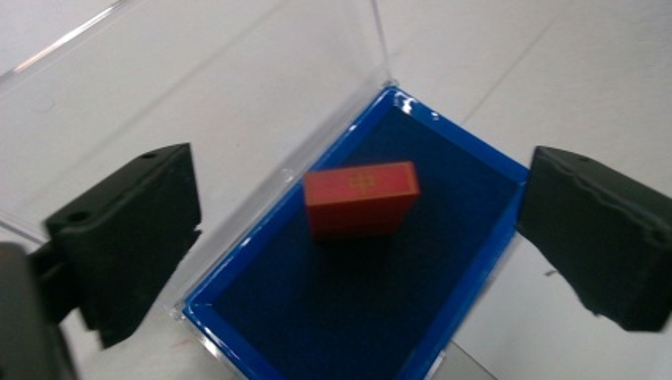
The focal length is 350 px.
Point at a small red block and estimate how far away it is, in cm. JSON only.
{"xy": [362, 198], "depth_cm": 10.2}
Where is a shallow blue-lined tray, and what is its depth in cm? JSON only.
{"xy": [474, 260], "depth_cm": 13.2}
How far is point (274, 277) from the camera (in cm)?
13.0
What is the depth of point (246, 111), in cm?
17.8
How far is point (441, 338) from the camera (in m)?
0.121
